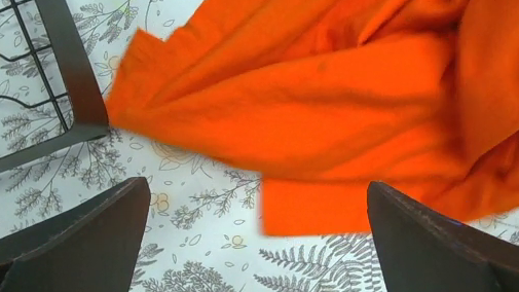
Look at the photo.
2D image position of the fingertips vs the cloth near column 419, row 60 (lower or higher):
lower
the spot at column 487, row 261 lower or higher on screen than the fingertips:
lower
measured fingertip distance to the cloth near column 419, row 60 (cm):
19.4
